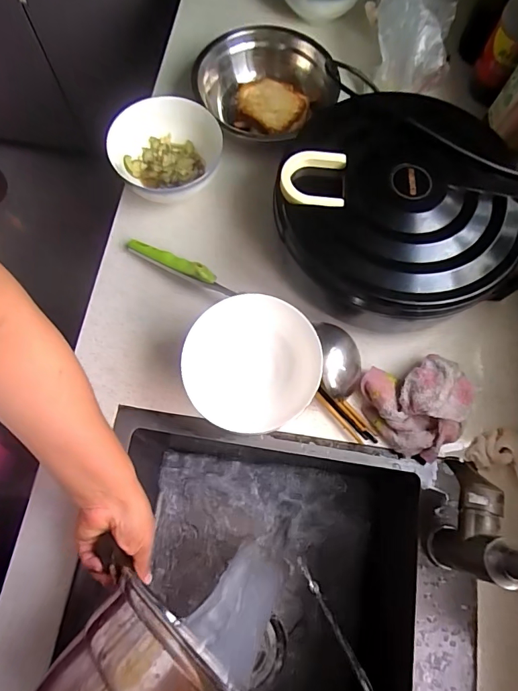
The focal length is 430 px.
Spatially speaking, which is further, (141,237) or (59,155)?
(59,155)

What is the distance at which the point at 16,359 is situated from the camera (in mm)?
372

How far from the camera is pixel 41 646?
464mm

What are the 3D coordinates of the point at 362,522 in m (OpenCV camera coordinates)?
(0.152, 0.260, 0.636)

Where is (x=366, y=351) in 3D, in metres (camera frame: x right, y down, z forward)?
(0.142, 0.008, 0.570)

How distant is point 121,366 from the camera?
555 millimetres

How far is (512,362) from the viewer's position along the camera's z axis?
1.834 feet

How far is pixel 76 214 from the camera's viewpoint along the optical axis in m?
1.77

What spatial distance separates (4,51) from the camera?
1.31m

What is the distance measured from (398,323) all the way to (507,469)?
213 mm

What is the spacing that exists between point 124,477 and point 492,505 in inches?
14.31

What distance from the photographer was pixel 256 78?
0.72 m

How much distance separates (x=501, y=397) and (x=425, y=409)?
0.14m

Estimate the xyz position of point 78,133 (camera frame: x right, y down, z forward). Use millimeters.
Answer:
(-613, -720, 1471)

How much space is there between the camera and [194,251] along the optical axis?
2.000 ft

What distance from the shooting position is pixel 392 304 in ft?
1.50

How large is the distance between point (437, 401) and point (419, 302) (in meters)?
0.12

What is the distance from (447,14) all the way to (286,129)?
0.27 metres

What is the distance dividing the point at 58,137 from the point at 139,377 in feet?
4.66

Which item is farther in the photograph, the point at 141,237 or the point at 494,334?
the point at 141,237

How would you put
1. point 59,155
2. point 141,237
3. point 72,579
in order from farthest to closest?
point 59,155 → point 141,237 → point 72,579

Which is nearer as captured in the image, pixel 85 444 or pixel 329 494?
pixel 85 444

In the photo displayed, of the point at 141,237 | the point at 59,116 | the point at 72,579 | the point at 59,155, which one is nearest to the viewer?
the point at 72,579
